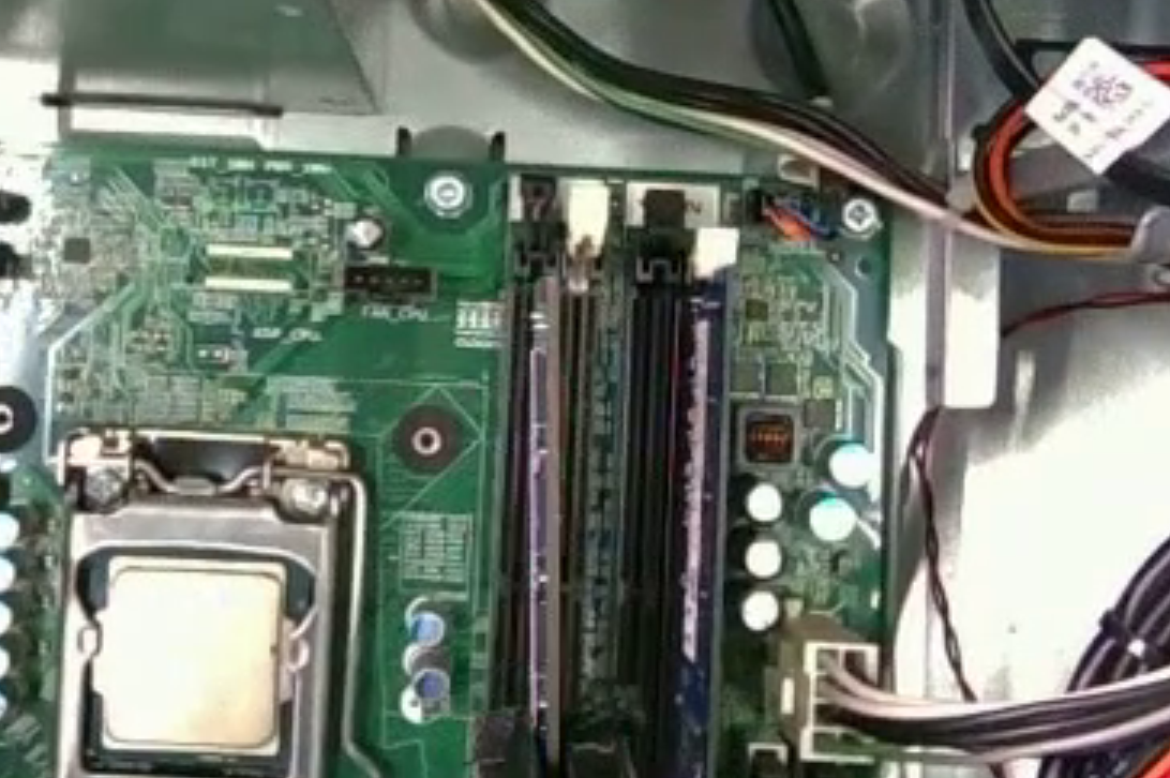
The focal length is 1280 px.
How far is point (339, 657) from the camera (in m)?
0.219
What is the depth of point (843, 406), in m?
0.224
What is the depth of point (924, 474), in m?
0.227
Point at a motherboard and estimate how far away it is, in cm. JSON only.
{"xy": [49, 528], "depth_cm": 22.1}
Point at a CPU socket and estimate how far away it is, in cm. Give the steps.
Location: (207, 602)
Edge pixels: (66, 624), (348, 640)
Size in the image = sqrt((348 - 66)**2 + (640 - 624)**2) = 282 px
Real size ~ 4.8 cm
Depth = focal length * real size / size in the image = 1280 * 4.8 / 282 = 21.8 cm
